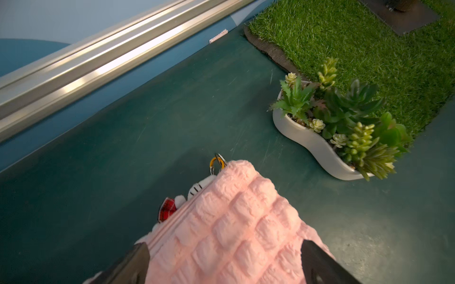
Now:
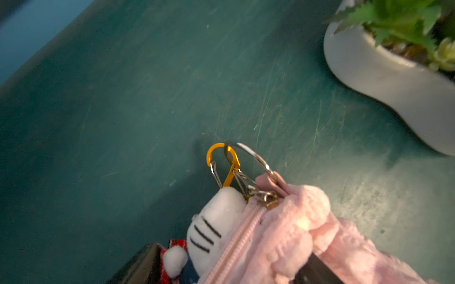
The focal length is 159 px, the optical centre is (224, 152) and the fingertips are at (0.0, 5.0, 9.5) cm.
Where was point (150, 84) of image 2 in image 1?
[178, 118]
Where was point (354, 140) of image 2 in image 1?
[286, 164]
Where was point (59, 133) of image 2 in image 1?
[125, 137]
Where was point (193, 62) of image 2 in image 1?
[202, 112]
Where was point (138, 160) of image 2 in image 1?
[165, 156]
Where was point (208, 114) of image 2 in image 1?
[207, 139]
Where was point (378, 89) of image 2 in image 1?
[297, 138]
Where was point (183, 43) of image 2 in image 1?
[199, 101]
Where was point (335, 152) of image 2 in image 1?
[275, 169]
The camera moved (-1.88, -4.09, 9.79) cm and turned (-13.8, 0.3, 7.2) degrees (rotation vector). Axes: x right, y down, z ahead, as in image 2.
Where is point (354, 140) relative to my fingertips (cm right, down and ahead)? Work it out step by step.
In image 1: (286, 164)
Lens distortion: small
With the camera's turn undone = (286, 164) rotated by (13.8, -0.3, -7.2) degrees = (285, 118)
Shift in x = 285 − 354 = -69 px
Pixels from centre = 285 − 224 = 61 px
Depth = (focal length × move right − pixels from centre × move ahead) / shift = (159 × (-1.88) − 61 × 9.79) / (-69) = (-298.92 − 597.19) / (-69) = -896.11 / (-69) = 13.0 cm
Right of the camera = (x − centre x) × depth / focal length = (354 − 224) × 13.0 / 159 = 10.6 cm
Down from the camera = (y − centre y) × depth / focal length = (140 − 152) × 13.0 / 159 = -1.0 cm
Offset = (right, down, depth) − fingertips = (10.6, -1.0, 13.0) − (0.0, 5.0, 9.5) = (10.6, -6.0, 3.5) cm
Between the fingers? no
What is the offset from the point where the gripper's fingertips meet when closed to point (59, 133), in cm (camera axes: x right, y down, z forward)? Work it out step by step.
In image 1: (125, 137)
Lens distortion: small
With the camera's turn undone = (125, 137) rotated by (13.8, -0.3, -7.2) degrees = (116, 110)
Shift in x = 116 − 59 = 57 px
Pixels from centre = 116 − 224 = -108 px
Depth = (focal length × move right − pixels from centre × move ahead) / shift = (159 × (-1.88) − (-108) × 9.79) / 57 = (-298.92 − (-1057.32)) / 57 = 758.4 / 57 = 13.3 cm
Right of the camera = (x − centre x) × depth / focal length = (59 − 224) × 13.3 / 159 = -13.8 cm
Down from the camera = (y − centre y) × depth / focal length = (133 − 152) × 13.3 / 159 = -1.6 cm
Offset = (right, down, depth) − fingertips = (-13.8, -1.6, 13.3) − (0.0, 5.0, 9.5) = (-13.8, -6.6, 3.8) cm
Between the fingers? no
